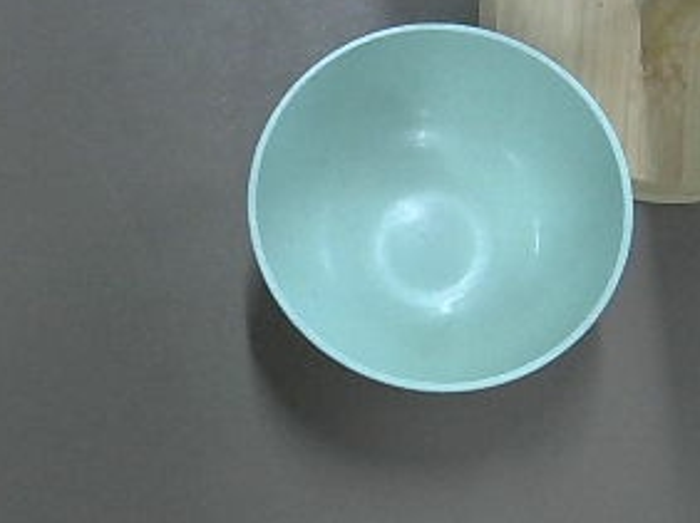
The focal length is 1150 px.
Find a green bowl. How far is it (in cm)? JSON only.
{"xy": [440, 177], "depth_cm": 44.9}
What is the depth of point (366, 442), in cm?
44.1
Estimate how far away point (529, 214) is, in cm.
43.9
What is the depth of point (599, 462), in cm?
43.9
